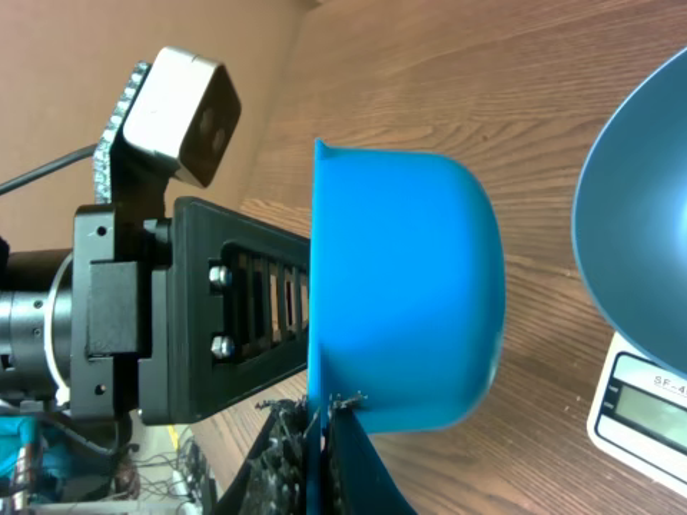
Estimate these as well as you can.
Prompt: Who's farther from the camera here, point (677, 212) or point (116, 219)?
Response: Point (677, 212)

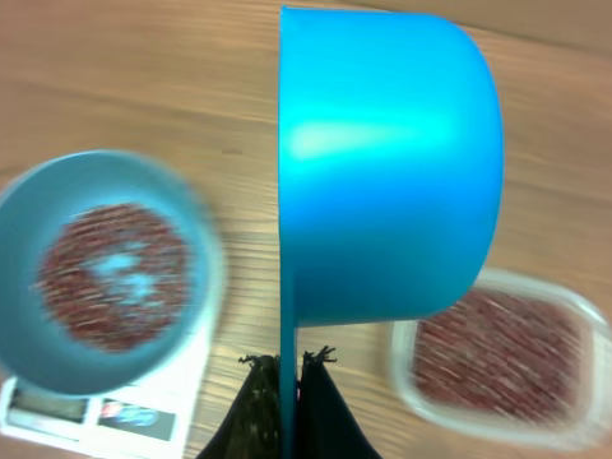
Prompt: Who's farther from the camera here, point (313, 411) or point (327, 355)?
Response: Point (327, 355)

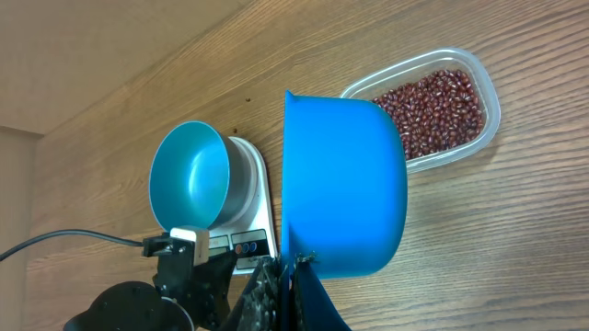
Prompt: Who's farther from the camera here, point (316, 267) or point (72, 81)?
Response: Point (72, 81)

